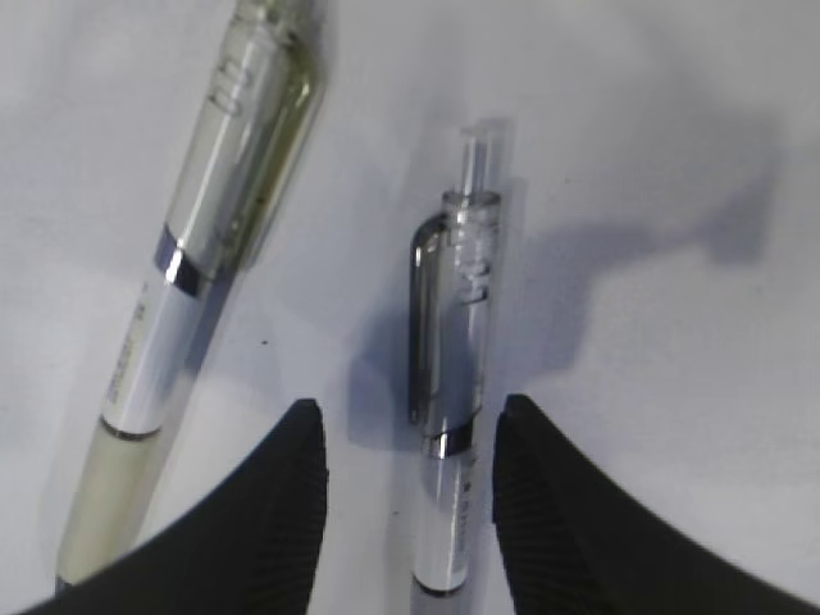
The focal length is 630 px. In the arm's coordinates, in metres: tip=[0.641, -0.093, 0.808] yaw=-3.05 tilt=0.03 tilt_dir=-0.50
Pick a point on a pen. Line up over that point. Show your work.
Pen: pixel (454, 244)
Spot straight below the gripper: (406, 403)
Gap right in the picture ≈ 0.009 m
Gap up in the picture ≈ 0.033 m
Picture right, in the arm's axes = (cos(yaw), sin(yaw)) = (cos(-3.05), sin(-3.05)) = (-0.996, -0.091)
Picture up, in the arm's axes = (-sin(yaw), cos(yaw)) = (0.091, -0.996)
Move = gap right × picture right + gap up × picture up = 0.009 × (-0.996, -0.091) + 0.033 × (0.091, -0.996) = (-0.006, -0.034) m
New position = tip + move = (0.641, -0.093) + (-0.006, -0.034) = (0.635, -0.127) m
Distance to move = √((-0.006)² + (-0.034)²) = 0.035 m
Lined up before moving (within 0.02 m)? 0.035 ≥ 0.02, so no
